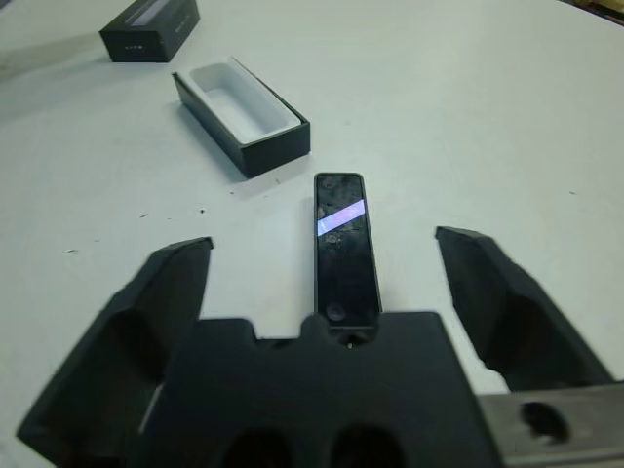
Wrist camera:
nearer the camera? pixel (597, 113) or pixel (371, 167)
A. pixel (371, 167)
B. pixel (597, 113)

A.

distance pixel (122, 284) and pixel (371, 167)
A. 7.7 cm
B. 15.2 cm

B.

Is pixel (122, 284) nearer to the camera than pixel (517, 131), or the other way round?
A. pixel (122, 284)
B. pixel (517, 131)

A.

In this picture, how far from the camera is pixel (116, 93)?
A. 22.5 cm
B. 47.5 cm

A.

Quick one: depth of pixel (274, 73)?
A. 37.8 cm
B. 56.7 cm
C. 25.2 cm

C.

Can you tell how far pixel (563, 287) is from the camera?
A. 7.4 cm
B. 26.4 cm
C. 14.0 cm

C.

